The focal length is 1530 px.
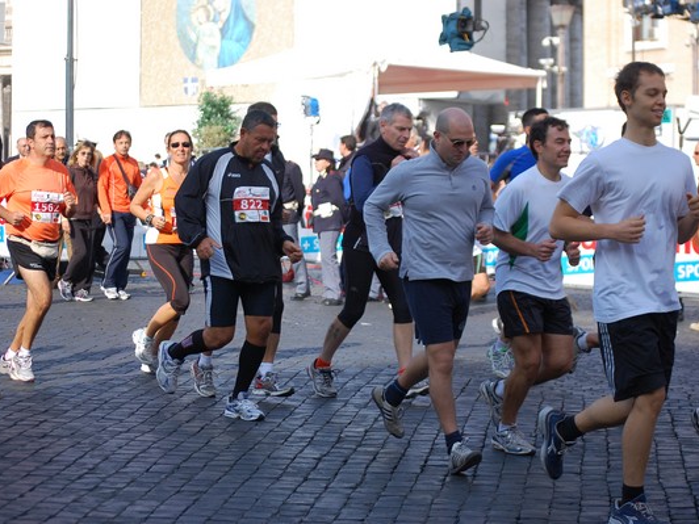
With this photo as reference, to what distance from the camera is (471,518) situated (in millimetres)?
6409

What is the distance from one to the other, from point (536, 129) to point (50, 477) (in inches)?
128

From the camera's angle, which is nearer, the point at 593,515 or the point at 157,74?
the point at 593,515

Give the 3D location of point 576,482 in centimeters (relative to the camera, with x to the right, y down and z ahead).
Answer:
(107, 104, 721)

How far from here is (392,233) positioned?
9.86m

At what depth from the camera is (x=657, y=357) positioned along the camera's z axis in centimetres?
621

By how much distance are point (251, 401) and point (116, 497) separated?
109 inches

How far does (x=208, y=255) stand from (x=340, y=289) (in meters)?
9.42

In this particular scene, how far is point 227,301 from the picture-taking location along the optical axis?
914 cm

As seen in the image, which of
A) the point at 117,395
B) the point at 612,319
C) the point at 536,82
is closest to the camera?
the point at 612,319

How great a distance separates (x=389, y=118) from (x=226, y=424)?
217 centimetres

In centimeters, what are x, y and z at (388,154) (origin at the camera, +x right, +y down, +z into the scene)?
(24, -68, 963)

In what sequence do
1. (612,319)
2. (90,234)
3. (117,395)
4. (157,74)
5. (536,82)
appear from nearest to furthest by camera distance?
(612,319) → (117,395) → (90,234) → (536,82) → (157,74)

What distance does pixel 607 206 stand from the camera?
6346 millimetres

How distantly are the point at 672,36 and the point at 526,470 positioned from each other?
1582 inches

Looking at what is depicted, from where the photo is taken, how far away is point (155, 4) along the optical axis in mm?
65389

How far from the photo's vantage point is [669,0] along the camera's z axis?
28.3 metres

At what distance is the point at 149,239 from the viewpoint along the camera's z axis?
11.3 m

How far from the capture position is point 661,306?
20.6 ft

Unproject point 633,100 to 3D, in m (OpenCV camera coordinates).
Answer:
(1.17, -0.66, 6.29)

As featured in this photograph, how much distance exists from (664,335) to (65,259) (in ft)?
44.7

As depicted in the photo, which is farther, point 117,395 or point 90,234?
point 90,234

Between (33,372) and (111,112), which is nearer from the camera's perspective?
(33,372)
